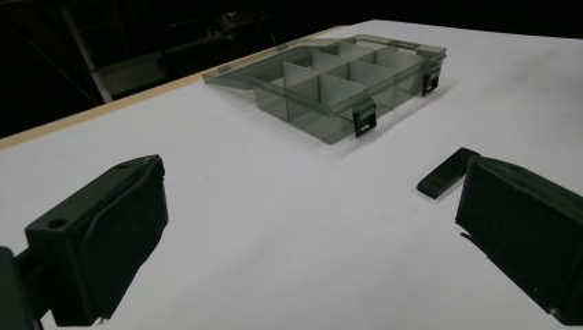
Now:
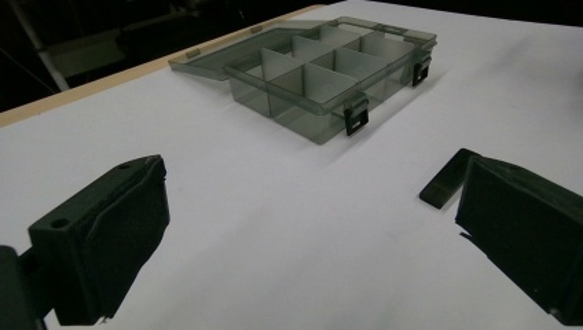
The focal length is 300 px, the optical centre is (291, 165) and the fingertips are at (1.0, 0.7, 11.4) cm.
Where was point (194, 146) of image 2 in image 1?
[219, 145]
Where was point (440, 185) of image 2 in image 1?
[437, 178]
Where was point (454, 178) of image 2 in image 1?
[451, 172]
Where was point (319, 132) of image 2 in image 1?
[331, 134]
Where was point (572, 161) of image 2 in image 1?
[572, 162]
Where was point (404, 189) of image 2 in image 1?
[404, 182]
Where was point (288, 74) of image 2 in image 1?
[305, 83]
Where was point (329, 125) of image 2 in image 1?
[340, 128]
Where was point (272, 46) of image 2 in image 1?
[293, 60]
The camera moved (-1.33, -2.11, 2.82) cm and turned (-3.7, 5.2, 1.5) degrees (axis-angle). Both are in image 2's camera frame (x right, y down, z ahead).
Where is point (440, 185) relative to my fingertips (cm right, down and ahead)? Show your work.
In image 1: (437, 178)
Lens distortion: small
Corrected for the turn = (437, 178) rotated by (3.7, -5.2, -1.5) degrees = (405, 155)
Disparity in x = 405 − 440 = -35 px
Pixels from centre = 405 − 291 = 114 px
Depth = (focal length × move right − pixels from centre × move ahead) / disparity = (300 × (-1.33) − 114 × 2.82) / (-35) = (-399 − 321.48) / (-35) = -720.48 / (-35) = 20.6 cm
Right of the camera = (x − centre x) × depth / focal length = (440 − 291) × 20.6 / 300 = 10.2 cm
Down from the camera = (y − centre y) × depth / focal length = (185 − 165) × 20.6 / 300 = 1.4 cm
Offset = (right, down, depth) − fingertips = (10.2, 1.4, 20.6) − (1.0, 0.7, 11.4) = (9.2, 0.7, 9.2) cm
Between the fingers? no
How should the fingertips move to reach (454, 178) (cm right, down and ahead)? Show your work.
In image 1: (451, 172)
Lens distortion: small
Corrected for the turn = (451, 172) rotated by (3.7, -5.2, -1.5) degrees = (418, 149)
Disparity in x = 418 − 454 = -36 px
Pixels from centre = 418 − 291 = 127 px
Depth = (focal length × move right − pixels from centre × move ahead) / disparity = (300 × (-1.33) − 127 × 2.82) / (-36) = (-399 − 358.14) / (-36) = -757.14 / (-36) = 21.0 cm
Right of the camera = (x − centre x) × depth / focal length = (454 − 291) × 21.0 / 300 = 11.4 cm
Down from the camera = (y − centre y) × depth / focal length = (178 − 165) × 21.0 / 300 = 0.9 cm
Offset = (right, down, depth) − fingertips = (11.4, 0.9, 21.0) − (1.0, 0.7, 11.4) = (10.4, 0.2, 9.6) cm
Between the fingers? no
